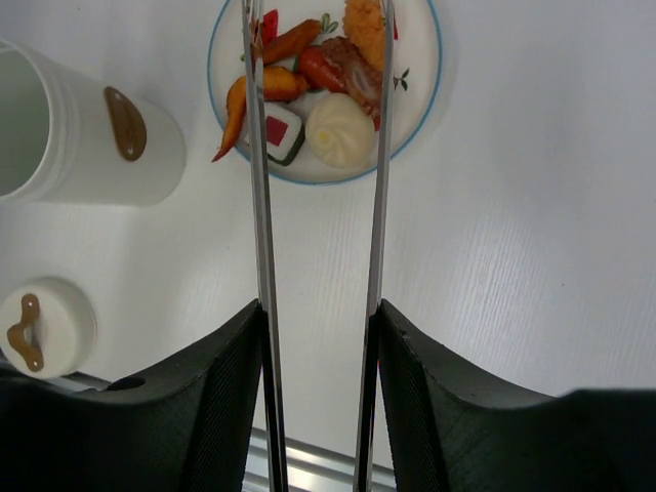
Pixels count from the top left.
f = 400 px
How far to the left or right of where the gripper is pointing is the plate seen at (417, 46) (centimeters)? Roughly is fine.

right 8

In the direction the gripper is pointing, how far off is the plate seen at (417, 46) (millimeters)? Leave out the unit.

265

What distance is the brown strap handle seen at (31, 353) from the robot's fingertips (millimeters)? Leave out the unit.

410

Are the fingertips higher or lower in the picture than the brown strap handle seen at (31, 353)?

higher

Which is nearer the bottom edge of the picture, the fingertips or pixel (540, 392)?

pixel (540, 392)

